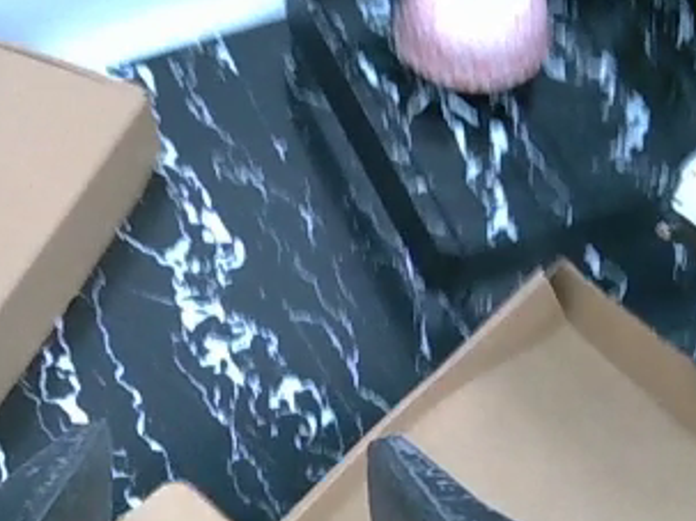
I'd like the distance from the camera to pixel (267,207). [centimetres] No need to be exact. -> 63 centimetres.
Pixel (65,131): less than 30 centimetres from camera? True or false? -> false
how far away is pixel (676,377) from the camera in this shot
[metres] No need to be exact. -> It's 0.43 metres away.
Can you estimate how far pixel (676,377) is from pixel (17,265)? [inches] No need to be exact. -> My estimate is 14 inches.
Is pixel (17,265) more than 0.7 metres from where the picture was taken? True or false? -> false
